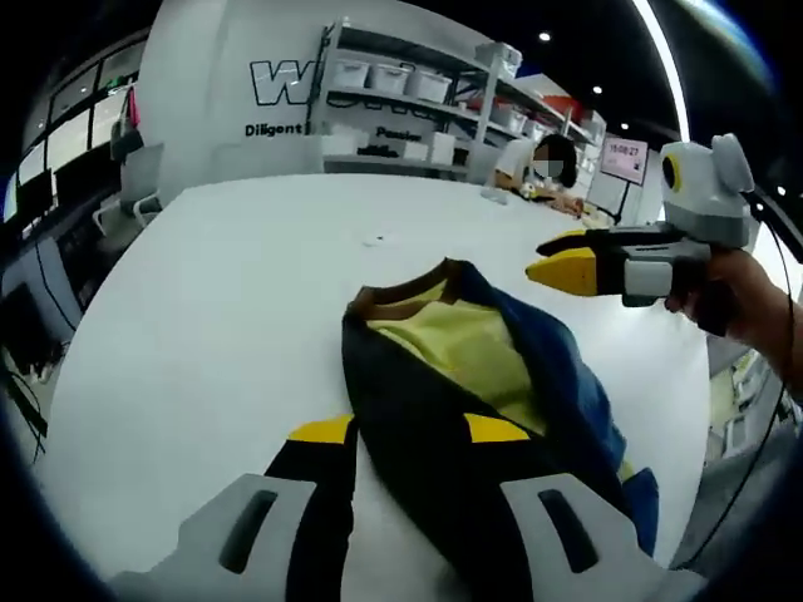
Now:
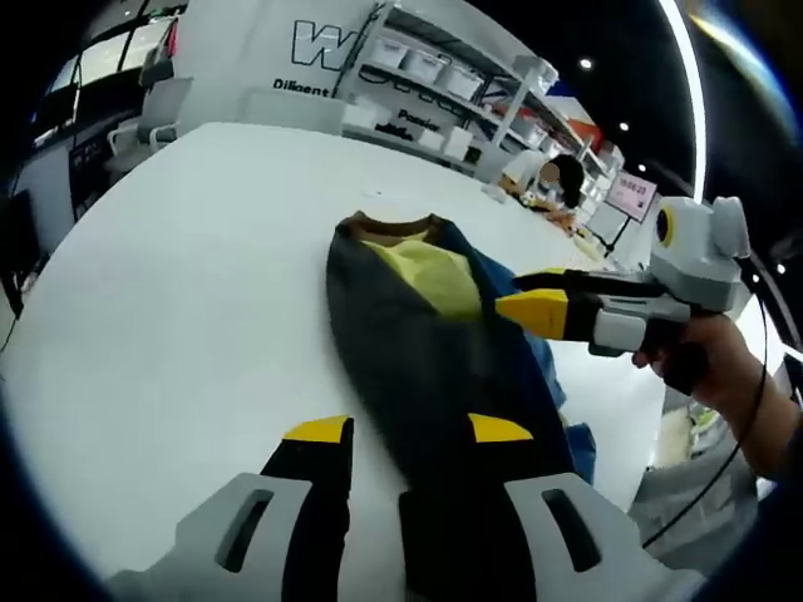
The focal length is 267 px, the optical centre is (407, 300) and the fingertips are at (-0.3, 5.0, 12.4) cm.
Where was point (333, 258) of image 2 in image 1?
[348, 361]
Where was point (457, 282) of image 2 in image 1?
[498, 360]
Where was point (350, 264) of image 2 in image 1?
[367, 364]
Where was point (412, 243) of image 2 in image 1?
[432, 309]
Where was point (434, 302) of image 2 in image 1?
[477, 391]
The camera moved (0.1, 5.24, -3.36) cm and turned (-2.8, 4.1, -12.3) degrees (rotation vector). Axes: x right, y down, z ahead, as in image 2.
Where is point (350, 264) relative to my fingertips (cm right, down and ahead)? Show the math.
Same point in image 1: (367, 364)
Lens distortion: small
Without the rotation = (367, 364) rotated by (2.8, -4.1, 12.3) degrees = (336, 339)
Shift in y = 339 − 264 = 75 px
Pixels from centre = 339 − 300 = 39 px
Depth = (focal length × move down − pixels from centre × move ahead) ÷ shift = (267 × 5.24 − 39 × (-3.36)) ÷ 75 = (1399.08 − (-131.04)) ÷ 75 = 1530.12 ÷ 75 = 20.4 cm
Right of the camera = (x − centre x) × depth ÷ focal length = (350 − 407) × 20.4 ÷ 267 = -4.4 cm
Down from the camera = (y − centre y) × depth ÷ focal length = (264 − 300) × 20.4 ÷ 267 = -2.8 cm
From the fingertips = (right, down, depth) − fingertips = (-4.4, -2.8, 20.4) − (-0.3, 5.0, 12.4) = (-4.1, -7.8, 8.0) cm
Between the fingers? no
